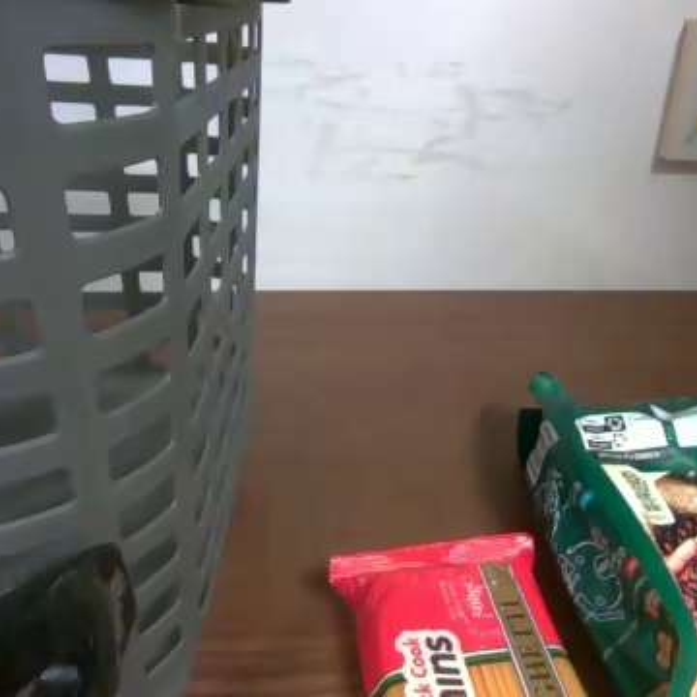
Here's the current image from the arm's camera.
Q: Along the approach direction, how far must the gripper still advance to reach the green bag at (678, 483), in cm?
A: It's 17.7cm.
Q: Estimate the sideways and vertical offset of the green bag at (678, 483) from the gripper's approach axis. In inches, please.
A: You'd move 4.4in right and 4.5in down.
